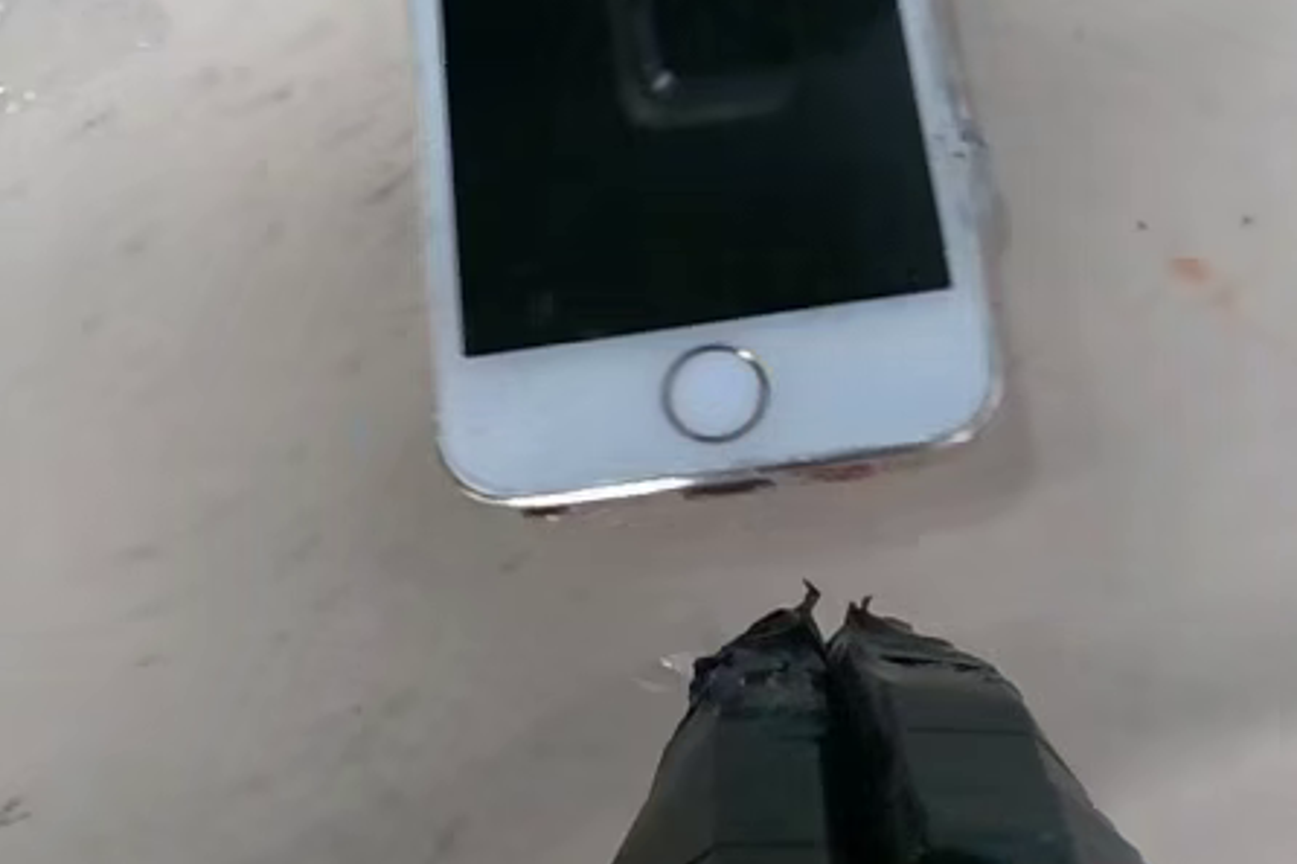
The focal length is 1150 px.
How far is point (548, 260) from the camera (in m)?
0.116
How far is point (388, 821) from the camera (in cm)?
12.9
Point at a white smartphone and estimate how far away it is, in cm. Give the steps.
Pixel: (705, 225)
Opposite edges: (426, 196), (975, 156)
Apparent size = sqrt((975 - 426)**2 + (196 - 156)**2) = 550 px
True size ~ 5.7 cm
Distance = focal length * true size / apparent size = 1150 * 5.7 / 550 = 11.9 cm
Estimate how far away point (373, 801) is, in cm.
12.9
